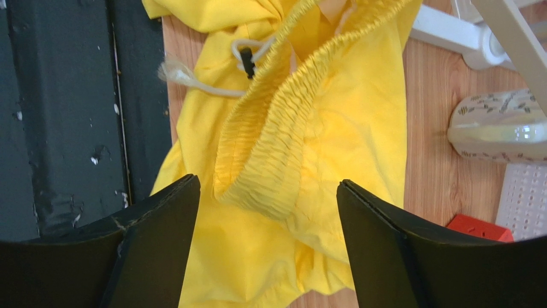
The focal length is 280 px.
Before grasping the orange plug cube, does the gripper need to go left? No
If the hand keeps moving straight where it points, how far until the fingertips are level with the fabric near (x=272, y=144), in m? 0.042 metres
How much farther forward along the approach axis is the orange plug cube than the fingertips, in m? 0.077 metres
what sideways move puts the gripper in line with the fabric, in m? Right 0.002 metres
